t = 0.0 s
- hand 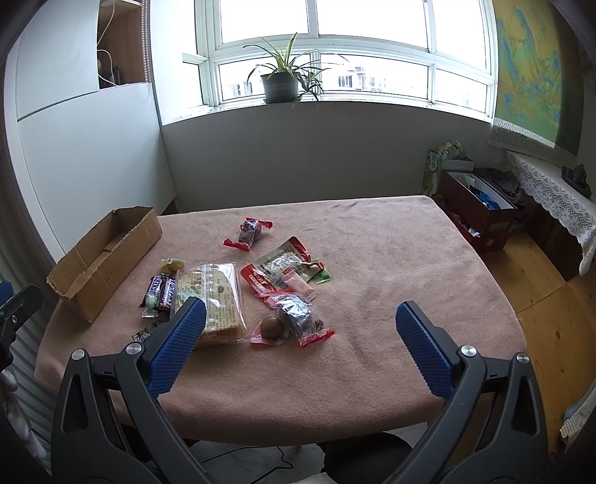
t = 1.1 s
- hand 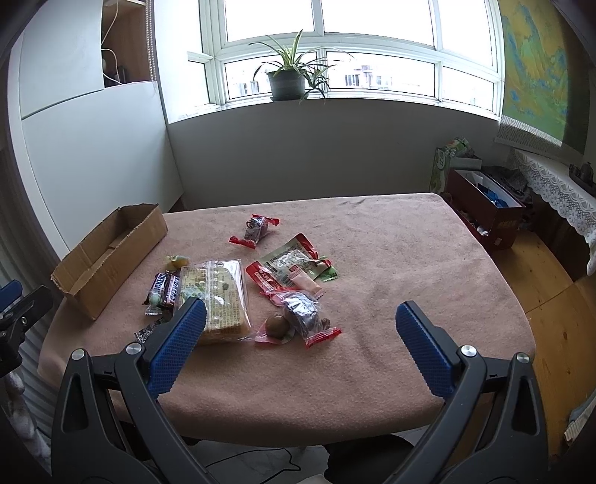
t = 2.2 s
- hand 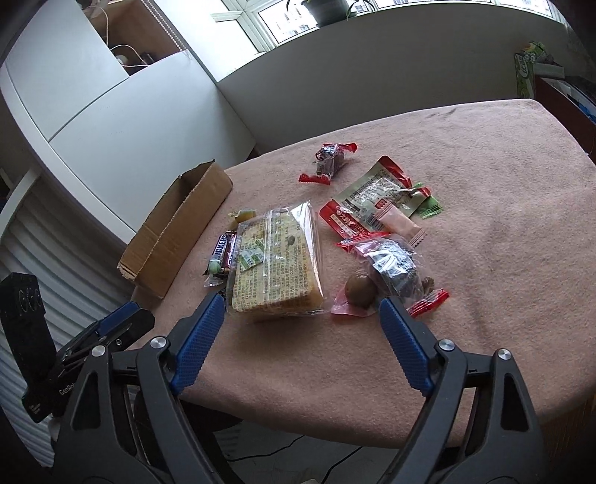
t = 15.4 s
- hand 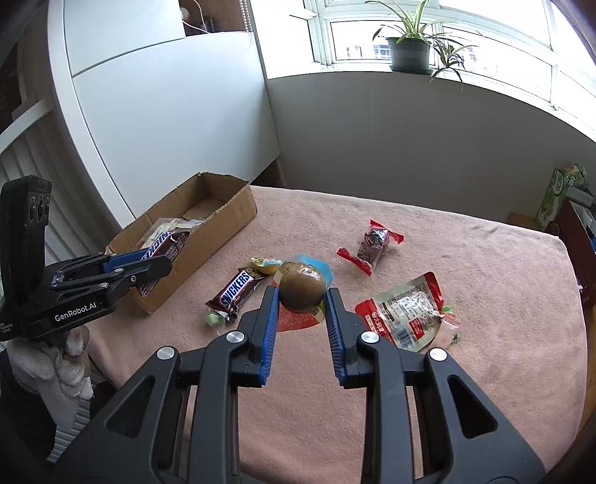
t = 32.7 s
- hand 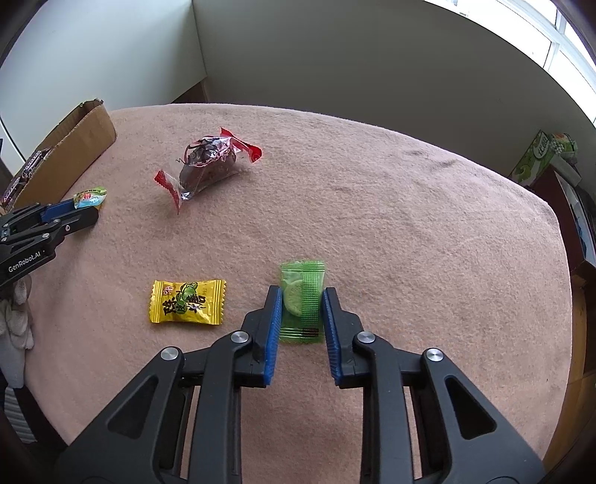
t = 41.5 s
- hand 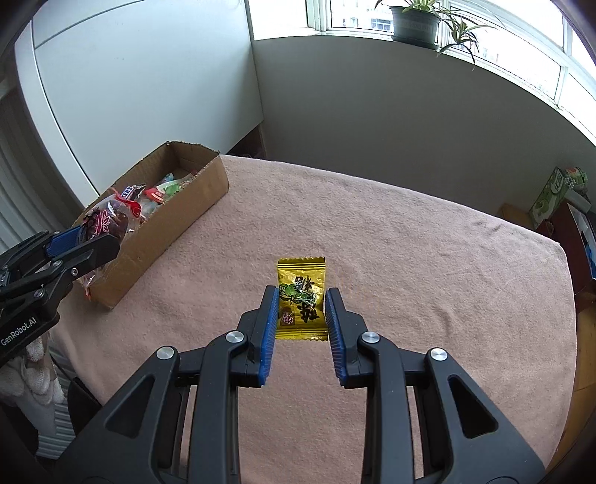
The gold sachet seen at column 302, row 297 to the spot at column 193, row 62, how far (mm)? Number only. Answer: 598
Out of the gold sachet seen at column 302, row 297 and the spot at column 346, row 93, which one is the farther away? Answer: spot at column 346, row 93
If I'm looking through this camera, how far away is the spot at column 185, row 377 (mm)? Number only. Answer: 61
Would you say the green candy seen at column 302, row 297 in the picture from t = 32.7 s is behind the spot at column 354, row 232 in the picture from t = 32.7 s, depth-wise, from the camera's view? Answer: nope
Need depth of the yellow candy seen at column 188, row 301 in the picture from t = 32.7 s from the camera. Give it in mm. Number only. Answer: 117
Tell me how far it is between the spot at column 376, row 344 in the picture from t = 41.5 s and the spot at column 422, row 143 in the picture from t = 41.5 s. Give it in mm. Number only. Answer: 737
